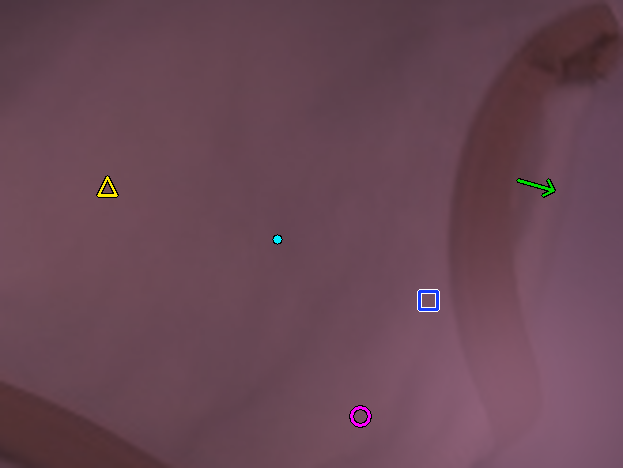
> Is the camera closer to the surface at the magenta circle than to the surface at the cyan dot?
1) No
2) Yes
2
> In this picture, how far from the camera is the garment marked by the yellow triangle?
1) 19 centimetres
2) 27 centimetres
1
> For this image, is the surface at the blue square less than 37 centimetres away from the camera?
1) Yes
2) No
1
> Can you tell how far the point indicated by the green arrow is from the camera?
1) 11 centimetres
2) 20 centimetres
2
